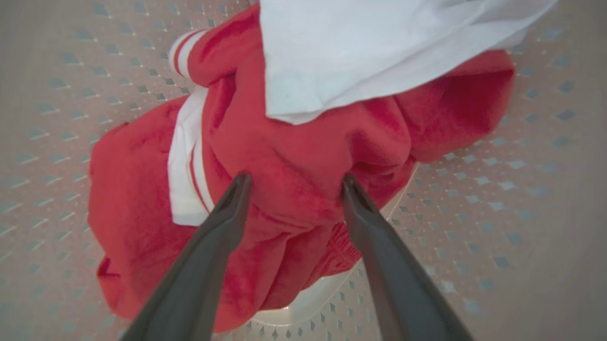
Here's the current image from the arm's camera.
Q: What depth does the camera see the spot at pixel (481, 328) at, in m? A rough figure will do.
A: Roughly 0.09 m.
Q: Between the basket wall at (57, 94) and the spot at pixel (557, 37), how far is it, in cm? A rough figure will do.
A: Estimated: 24 cm.
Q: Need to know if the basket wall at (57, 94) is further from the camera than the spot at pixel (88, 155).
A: no
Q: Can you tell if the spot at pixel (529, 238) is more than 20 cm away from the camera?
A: no
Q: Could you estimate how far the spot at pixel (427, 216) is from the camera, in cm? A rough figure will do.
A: The camera is 14 cm from the spot at pixel (427, 216).
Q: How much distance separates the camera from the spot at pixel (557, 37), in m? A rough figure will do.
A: 0.09 m, roughly.
